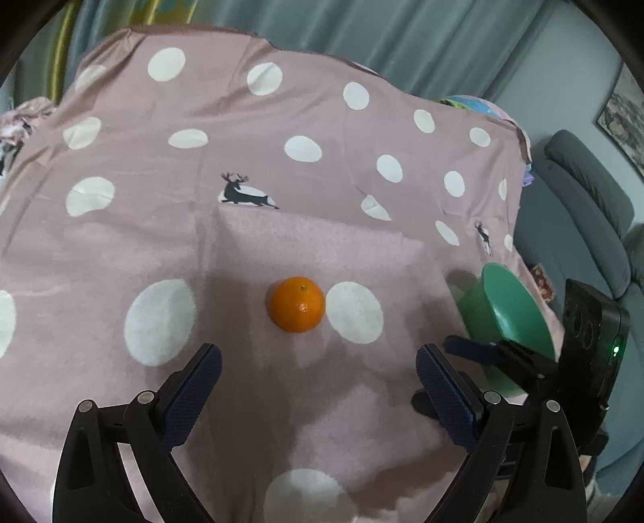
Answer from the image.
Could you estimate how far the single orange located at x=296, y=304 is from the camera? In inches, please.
7.3
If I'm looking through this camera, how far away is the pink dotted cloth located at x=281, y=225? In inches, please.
9.7
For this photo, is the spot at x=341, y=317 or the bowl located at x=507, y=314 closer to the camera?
spot at x=341, y=317
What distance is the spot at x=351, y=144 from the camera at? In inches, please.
17.8
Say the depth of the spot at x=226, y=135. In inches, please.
14.1
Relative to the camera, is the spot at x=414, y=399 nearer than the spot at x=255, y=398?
No
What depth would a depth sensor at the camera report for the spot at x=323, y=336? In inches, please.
8.7
